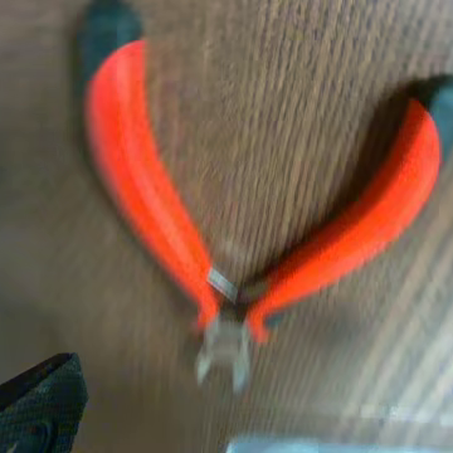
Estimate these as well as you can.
Hey, is the red pliers within 2 cm of your fingertips right now? Yes or no? No.
